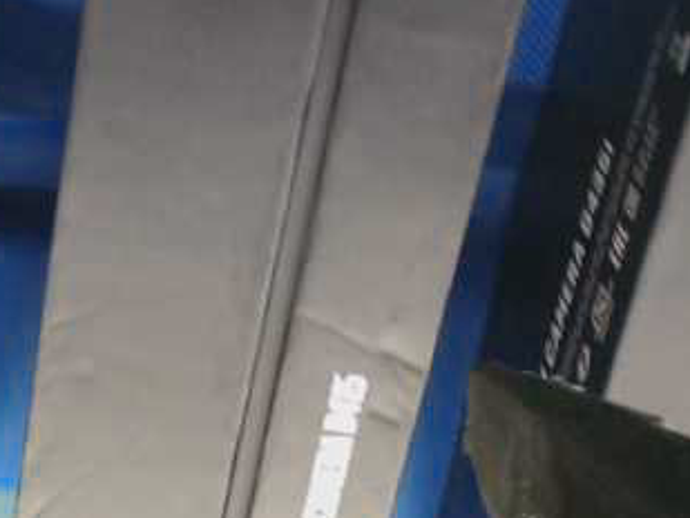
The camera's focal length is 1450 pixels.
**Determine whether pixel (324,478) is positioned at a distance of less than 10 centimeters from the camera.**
no

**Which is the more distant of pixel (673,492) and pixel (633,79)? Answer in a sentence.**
Ranking pixel (673,492) and pixel (633,79) by depth, the farther comes out as pixel (633,79).

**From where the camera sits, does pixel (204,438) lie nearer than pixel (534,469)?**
no

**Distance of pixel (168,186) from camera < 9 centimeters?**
no

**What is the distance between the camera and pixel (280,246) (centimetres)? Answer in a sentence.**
The depth of pixel (280,246) is 19.6 centimeters.

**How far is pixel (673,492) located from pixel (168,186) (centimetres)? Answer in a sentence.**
The distance separating pixel (673,492) and pixel (168,186) is roughly 9.9 centimeters.

